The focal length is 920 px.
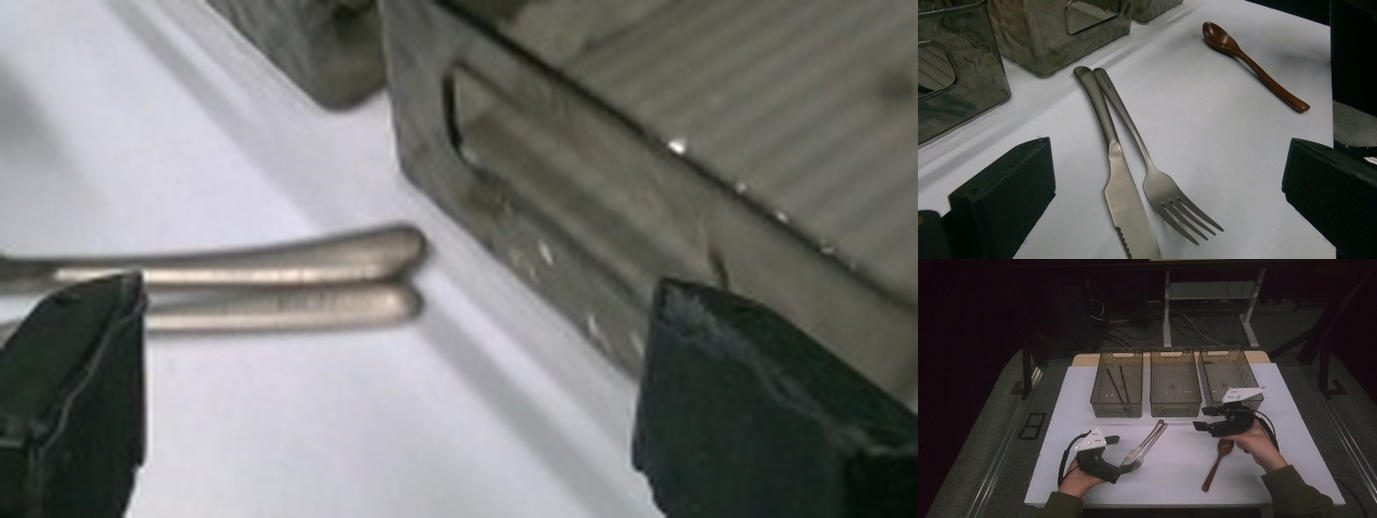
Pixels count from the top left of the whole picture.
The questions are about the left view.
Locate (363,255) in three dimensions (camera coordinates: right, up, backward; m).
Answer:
(-0.027, 0.001, -0.253)

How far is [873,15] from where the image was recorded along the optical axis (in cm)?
31.5

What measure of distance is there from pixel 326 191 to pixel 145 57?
10.6 centimetres

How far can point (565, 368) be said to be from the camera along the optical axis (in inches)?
9.13

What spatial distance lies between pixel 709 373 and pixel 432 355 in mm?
149

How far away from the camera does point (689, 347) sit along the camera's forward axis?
9.5 cm

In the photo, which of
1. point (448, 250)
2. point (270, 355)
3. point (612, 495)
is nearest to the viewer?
point (612, 495)

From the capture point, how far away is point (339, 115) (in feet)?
0.981

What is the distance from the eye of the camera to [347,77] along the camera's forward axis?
0.292m

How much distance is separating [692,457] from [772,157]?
0.650ft

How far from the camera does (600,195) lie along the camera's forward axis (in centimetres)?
20.2

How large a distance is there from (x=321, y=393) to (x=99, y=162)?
0.125 m

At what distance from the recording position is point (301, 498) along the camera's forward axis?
211 mm

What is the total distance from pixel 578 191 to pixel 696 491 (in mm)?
122

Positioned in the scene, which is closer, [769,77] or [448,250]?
[448,250]

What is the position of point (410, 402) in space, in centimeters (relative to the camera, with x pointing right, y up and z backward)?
(-1.3, -3.5, -22.7)

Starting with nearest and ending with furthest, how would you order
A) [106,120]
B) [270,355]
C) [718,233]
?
[718,233]
[270,355]
[106,120]

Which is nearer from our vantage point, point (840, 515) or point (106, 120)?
point (840, 515)

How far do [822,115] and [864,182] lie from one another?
28 millimetres

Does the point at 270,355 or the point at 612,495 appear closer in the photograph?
the point at 612,495

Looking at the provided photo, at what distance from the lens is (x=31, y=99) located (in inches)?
12.46

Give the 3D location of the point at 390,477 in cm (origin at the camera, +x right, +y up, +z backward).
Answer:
(-1.7, -5.1, -21.4)

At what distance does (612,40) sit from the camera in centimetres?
31.4
